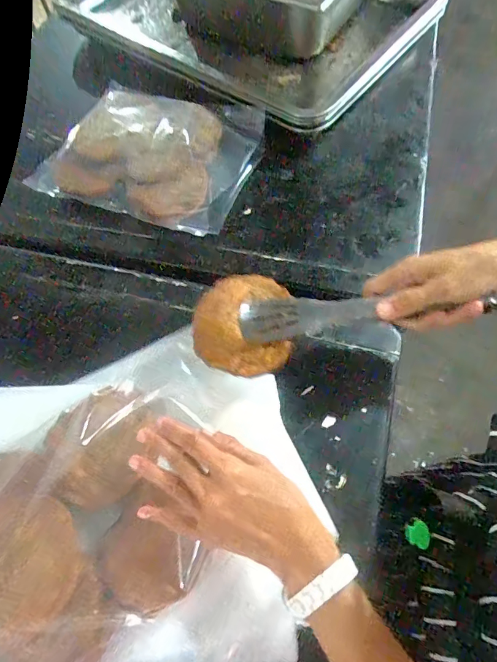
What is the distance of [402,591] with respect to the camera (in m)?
0.359

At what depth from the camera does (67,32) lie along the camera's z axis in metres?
0.686

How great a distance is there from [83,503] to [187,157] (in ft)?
1.422

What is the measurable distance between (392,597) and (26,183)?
26.41 inches

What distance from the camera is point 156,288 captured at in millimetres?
498

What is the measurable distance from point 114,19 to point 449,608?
101.0 cm

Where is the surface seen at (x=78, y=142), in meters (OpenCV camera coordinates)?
(-0.238, -0.264, 0.568)

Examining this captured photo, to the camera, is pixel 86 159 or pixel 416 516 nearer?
pixel 416 516

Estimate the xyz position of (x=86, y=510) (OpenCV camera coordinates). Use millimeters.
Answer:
(-147, 164, 371)

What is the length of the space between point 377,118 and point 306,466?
52.3 cm

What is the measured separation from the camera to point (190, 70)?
597 millimetres

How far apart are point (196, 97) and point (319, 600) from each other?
2.093 feet

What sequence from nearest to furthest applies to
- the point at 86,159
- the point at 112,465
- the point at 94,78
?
the point at 112,465 < the point at 86,159 < the point at 94,78

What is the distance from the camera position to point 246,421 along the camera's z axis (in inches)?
16.64

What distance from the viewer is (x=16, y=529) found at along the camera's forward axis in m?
0.352

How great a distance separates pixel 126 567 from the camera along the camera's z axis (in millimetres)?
349

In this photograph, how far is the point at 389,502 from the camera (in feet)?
1.305

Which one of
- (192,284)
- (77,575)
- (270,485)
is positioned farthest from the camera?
(192,284)

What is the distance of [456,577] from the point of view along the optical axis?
0.357 m

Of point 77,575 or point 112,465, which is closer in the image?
point 77,575

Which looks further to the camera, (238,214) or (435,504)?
(238,214)

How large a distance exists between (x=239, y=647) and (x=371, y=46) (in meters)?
0.855

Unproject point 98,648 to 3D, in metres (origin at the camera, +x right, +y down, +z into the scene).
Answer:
(-0.121, 0.257, 0.329)
